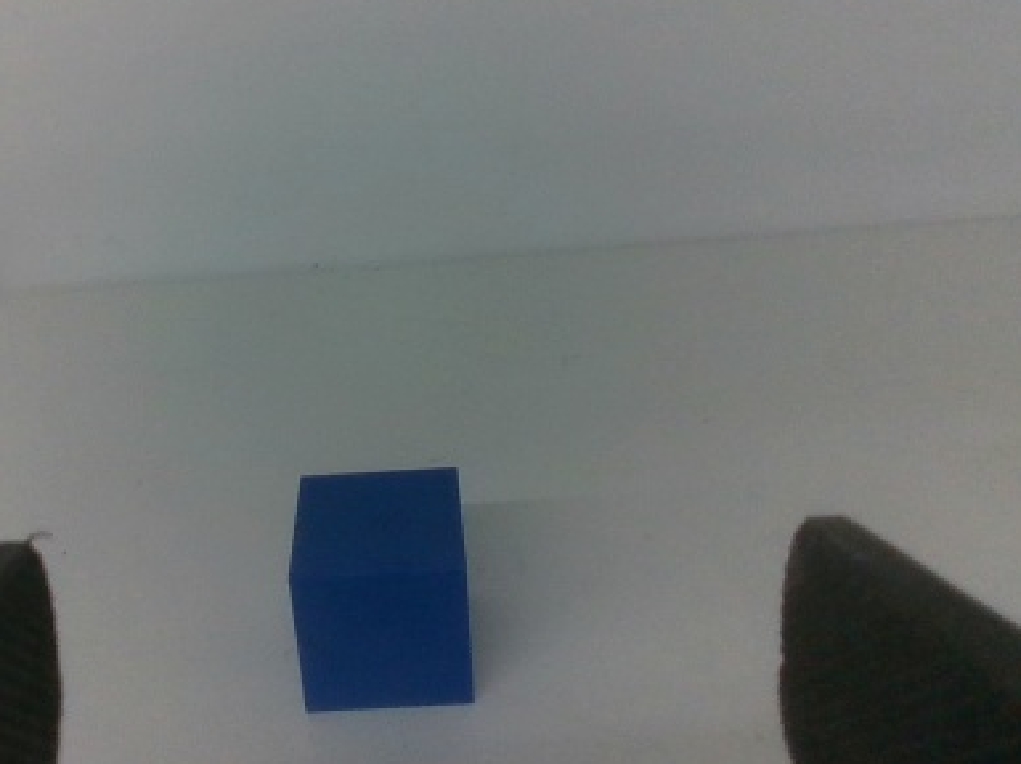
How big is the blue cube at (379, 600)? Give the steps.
Real size: about 7.0 cm
Opposite edges: (372, 472), (386, 707)
Size in the image = sqrt((386 - 372)^2 + (707 - 472)^2) = 235 px
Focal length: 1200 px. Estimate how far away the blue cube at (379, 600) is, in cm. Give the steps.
Distance from the camera = focal length * real size / size in the image = 1200 * 7.0 / 235 = 35.7 cm
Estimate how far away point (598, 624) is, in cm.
38.3
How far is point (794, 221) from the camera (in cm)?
62.8
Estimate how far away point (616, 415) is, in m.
0.49
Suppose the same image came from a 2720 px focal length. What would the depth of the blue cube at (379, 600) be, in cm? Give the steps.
Distance from the camera = focal length * real size / size in the image = 2720 * 7.0 / 235 = 81.0 cm
